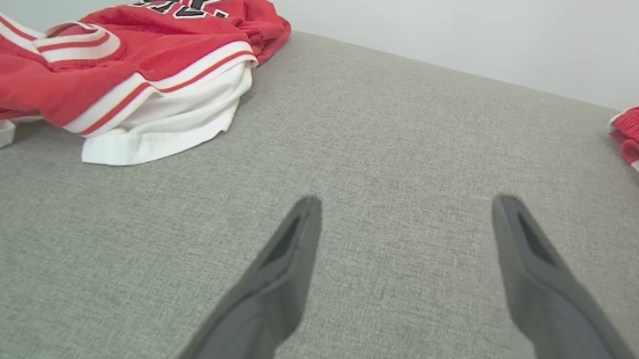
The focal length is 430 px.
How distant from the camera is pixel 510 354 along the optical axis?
0.581 ft

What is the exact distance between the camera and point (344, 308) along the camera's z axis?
19.9 cm

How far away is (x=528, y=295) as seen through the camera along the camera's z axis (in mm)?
75

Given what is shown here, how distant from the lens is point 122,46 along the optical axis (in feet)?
1.130

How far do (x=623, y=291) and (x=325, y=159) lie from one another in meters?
0.191

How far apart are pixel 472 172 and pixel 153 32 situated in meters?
0.271

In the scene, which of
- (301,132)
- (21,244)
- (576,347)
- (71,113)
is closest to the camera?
(576,347)

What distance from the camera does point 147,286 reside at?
0.696ft

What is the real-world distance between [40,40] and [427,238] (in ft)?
0.856

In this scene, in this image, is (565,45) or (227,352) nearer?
(227,352)

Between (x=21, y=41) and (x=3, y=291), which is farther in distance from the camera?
(x=21, y=41)

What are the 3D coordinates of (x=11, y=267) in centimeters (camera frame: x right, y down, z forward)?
(-14.3, 4.2, 22.3)

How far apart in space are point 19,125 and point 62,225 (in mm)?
115

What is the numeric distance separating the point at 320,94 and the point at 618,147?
0.251 m

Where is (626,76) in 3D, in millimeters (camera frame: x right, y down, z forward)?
(423, -147, 522)

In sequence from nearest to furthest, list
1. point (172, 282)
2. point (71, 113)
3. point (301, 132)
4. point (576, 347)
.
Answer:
1. point (576, 347)
2. point (172, 282)
3. point (71, 113)
4. point (301, 132)

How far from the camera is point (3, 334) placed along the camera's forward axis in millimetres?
200

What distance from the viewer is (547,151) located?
0.975 feet

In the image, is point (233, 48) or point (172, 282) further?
point (233, 48)

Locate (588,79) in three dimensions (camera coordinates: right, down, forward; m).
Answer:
(0.377, -0.144, 0.543)

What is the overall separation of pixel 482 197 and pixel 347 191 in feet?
0.276

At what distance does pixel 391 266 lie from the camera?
0.701 feet

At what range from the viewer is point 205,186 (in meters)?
0.260
